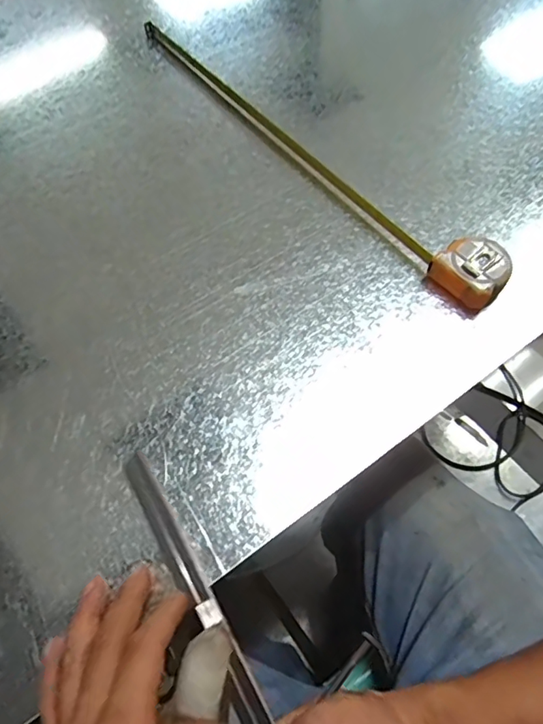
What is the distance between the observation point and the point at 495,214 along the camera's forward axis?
491 millimetres

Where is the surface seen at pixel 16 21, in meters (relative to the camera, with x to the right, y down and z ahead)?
(-0.344, -0.459, 0.671)

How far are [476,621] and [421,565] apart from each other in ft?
0.221

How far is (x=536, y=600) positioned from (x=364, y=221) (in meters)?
0.382

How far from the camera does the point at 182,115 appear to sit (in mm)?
573

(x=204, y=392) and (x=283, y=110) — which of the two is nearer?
(x=204, y=392)

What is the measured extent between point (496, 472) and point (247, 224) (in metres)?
0.836

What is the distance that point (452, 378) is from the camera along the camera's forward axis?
0.411m

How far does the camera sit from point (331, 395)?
1.324 ft

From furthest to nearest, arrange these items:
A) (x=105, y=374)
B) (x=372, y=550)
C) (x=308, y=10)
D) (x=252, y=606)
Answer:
(x=252, y=606), (x=308, y=10), (x=372, y=550), (x=105, y=374)

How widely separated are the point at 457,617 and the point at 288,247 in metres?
0.373

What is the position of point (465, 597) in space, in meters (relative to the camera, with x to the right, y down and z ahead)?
(0.176, 0.214, 0.453)

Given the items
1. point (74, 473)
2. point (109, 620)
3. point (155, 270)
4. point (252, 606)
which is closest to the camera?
point (109, 620)

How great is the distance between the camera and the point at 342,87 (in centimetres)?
59.1

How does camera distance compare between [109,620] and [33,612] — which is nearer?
[109,620]

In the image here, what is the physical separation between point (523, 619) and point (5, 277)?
1.820ft

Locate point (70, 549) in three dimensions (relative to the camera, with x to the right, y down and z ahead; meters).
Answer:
(-0.141, 0.132, 0.349)

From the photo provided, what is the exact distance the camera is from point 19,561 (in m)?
0.346

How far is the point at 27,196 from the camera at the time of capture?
0.509 metres

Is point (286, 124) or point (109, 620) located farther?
point (286, 124)

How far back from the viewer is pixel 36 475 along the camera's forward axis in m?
0.375

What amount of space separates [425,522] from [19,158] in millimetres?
578

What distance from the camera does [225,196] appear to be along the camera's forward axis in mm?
504
